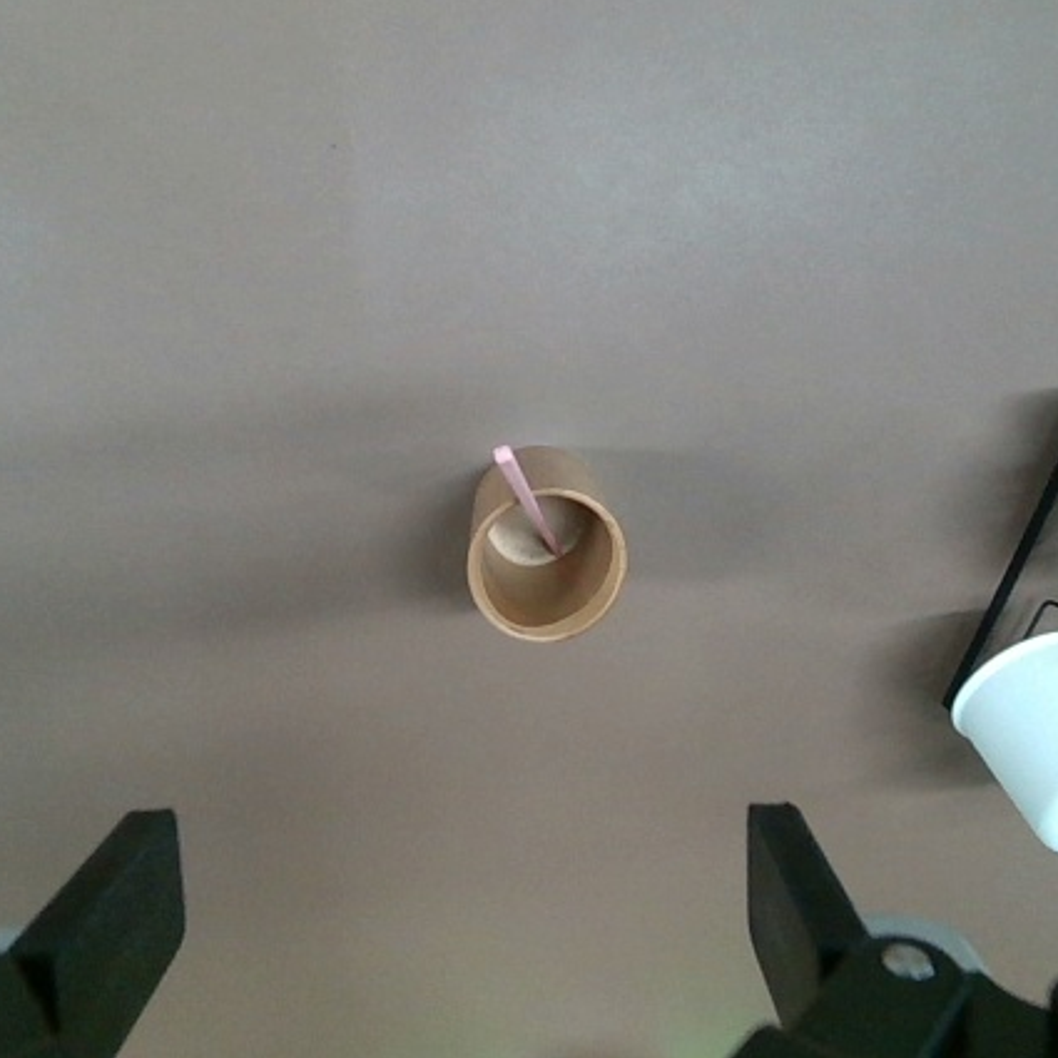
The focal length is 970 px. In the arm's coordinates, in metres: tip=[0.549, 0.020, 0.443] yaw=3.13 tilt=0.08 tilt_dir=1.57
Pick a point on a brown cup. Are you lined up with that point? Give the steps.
Brown cup: pixel (538, 598)
Spot straight below the gripper: (505, 428)
Error right in the image: about 0.018 m
Error up in the image: about -0.091 m
Image right, in the arm's axes = (cos(yaw), sin(yaw)) = (cos(3.13), sin(3.13)) = (-1.000, 0.012)
Image up, in the arm's axes = (-sin(yaw), cos(yaw)) = (-0.012, -1.000)
Move = error right * image right + error up * image up = 0.018 * (-1.000, 0.012) + (-0.091) * (-0.012, -1.000) = (-0.017, 0.091) m
Goal = tip + move = (0.549, 0.020) + (-0.017, 0.091) = (0.532, 0.111) m
Distance to move = sqrt((-0.017)^2 + 0.091^2) = 0.093 m
Lined up (within 0.02 m)? 0.093 >= 0.02, so no
